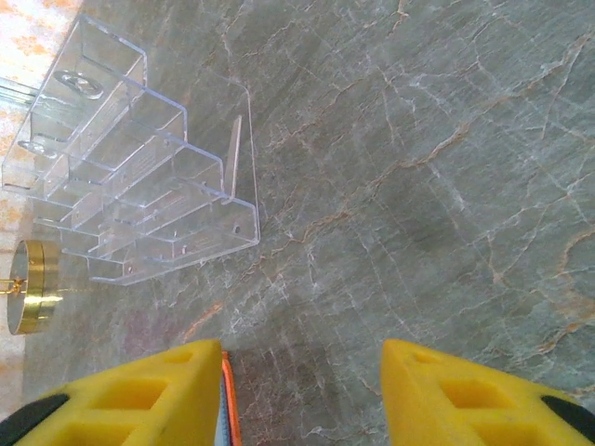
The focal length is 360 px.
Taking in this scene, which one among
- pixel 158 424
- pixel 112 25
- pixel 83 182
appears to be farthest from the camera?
pixel 112 25

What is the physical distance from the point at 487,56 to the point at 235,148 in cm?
15.3

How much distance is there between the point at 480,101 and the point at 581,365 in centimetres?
9.3

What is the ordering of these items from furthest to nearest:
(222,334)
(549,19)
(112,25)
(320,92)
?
1. (112,25)
2. (222,334)
3. (320,92)
4. (549,19)

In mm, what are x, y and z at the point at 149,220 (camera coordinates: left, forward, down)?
(124, 296, 1)

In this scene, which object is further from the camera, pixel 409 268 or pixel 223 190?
pixel 223 190

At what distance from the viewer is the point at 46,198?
306mm

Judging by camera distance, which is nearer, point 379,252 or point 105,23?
point 379,252

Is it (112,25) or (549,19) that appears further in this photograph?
(112,25)

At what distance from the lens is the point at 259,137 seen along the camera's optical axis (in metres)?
0.222

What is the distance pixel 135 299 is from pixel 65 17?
562 mm

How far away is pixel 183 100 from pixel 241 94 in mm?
80

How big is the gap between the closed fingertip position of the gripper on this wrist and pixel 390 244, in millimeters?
75

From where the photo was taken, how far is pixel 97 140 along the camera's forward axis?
0.235 meters

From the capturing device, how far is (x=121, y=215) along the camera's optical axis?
29.3 centimetres

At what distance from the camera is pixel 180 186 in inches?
10.57

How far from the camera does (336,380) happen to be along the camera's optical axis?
0.166 meters

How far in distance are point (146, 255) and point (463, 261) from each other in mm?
261

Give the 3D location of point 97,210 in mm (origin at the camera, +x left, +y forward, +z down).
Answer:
(164, 290, -8)

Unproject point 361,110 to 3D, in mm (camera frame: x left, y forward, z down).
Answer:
(-28, 171, -52)

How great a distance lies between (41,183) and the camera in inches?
11.75

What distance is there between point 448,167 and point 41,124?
0.851 feet

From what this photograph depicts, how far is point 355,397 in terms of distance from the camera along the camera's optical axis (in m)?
0.158

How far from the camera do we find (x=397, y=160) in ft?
0.511

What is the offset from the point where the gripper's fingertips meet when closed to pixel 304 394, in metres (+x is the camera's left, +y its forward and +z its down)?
(-0.001, 0.085, 0.051)

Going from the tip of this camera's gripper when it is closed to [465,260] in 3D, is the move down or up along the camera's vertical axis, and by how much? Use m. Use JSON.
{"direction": "up", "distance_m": 0.020}

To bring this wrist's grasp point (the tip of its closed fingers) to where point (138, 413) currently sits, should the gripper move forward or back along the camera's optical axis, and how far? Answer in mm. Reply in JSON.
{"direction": "back", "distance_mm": 34}
